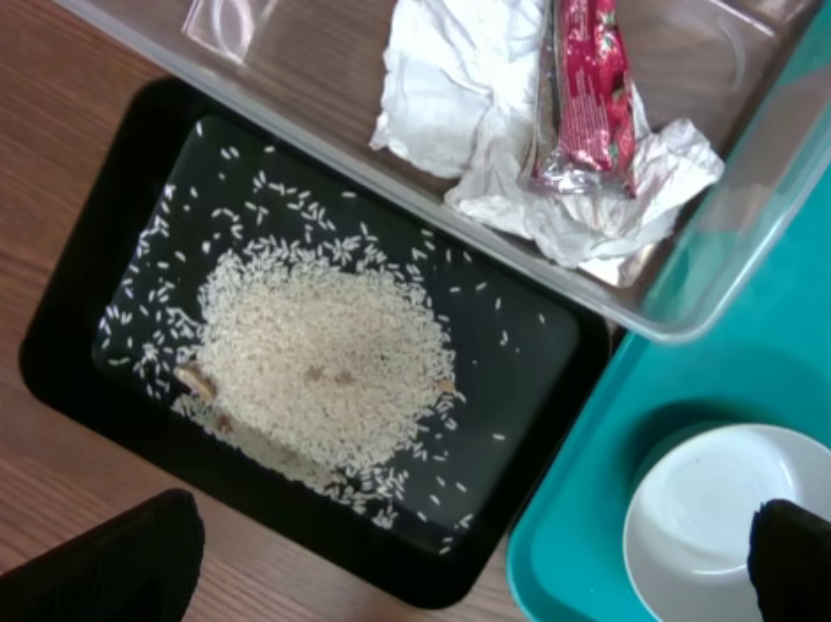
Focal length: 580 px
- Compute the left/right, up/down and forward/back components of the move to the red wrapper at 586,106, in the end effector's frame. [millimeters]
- 49mm to the right; 44mm up; 208mm forward
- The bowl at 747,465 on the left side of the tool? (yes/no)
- no
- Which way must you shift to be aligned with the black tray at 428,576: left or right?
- left
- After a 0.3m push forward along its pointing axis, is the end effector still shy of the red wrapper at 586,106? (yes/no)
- no
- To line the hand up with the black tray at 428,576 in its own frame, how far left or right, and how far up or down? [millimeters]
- 28mm to the left; 205mm down
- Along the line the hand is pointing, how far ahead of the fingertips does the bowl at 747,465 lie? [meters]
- approx. 0.183m
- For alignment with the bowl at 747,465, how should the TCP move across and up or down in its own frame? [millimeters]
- 152mm to the right; 144mm down
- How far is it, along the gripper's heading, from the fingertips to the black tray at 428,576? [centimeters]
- approx. 15.9cm
